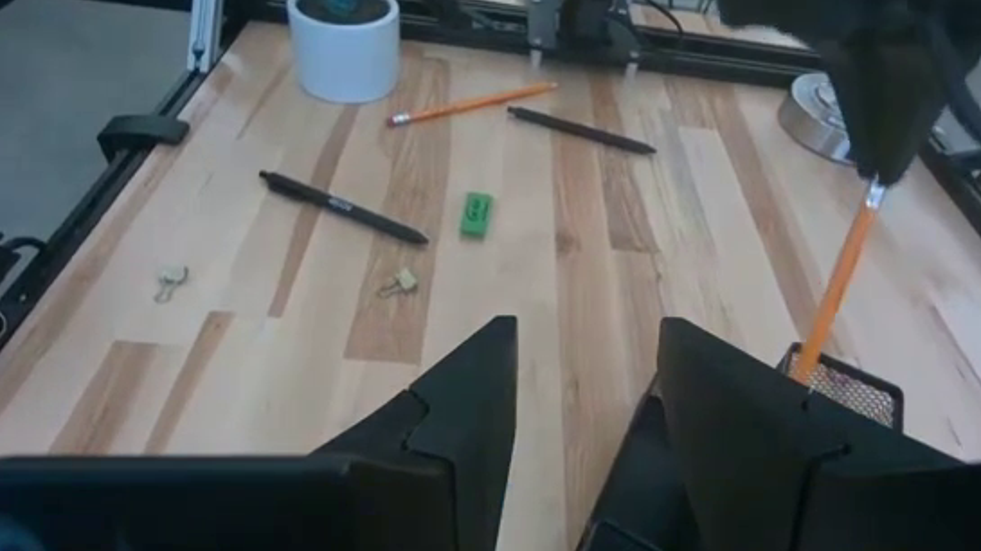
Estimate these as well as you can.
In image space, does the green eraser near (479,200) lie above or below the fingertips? above
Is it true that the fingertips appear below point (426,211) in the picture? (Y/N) Y
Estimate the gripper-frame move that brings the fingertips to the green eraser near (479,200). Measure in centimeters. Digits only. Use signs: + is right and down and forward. [-5.5, 7.9, 34.6]
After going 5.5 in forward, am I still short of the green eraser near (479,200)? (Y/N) Y
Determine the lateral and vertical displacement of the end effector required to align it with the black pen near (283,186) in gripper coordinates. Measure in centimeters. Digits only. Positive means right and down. [-20.1, 6.3]
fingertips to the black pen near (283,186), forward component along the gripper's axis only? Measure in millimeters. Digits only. 331
